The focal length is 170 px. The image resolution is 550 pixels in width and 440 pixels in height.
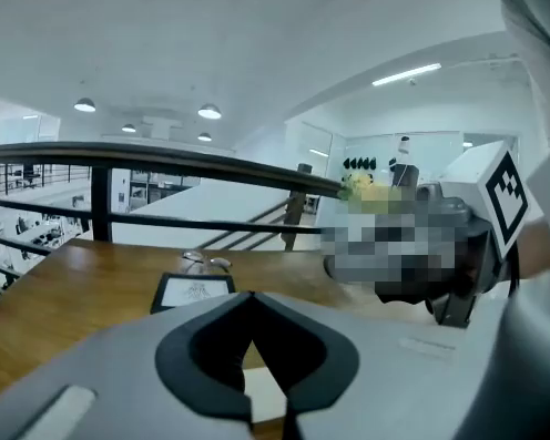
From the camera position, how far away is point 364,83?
1363 millimetres

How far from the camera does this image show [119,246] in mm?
334

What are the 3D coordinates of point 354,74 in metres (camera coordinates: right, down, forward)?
(0.831, -1.397, 1.275)

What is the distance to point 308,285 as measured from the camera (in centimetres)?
41.7

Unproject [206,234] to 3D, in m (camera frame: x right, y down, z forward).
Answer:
(-0.819, 0.180, 1.910)

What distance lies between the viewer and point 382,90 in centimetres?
235.5

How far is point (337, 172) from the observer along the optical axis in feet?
13.03

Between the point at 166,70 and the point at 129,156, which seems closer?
the point at 129,156

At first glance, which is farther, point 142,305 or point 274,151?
point 274,151

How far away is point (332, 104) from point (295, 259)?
12.152ft

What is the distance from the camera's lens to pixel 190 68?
97.31 inches

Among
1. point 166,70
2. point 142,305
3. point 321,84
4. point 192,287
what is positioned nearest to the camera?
point 142,305

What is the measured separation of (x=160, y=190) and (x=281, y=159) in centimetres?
519.9

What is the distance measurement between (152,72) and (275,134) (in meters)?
3.25

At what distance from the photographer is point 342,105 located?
305.8 centimetres

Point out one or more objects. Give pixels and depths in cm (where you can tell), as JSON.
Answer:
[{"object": "black railing", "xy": [112, 154], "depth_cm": 32.0}, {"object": "white case", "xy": [266, 392]}]

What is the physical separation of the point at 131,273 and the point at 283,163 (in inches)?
126.88

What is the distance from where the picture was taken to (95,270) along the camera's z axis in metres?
0.23
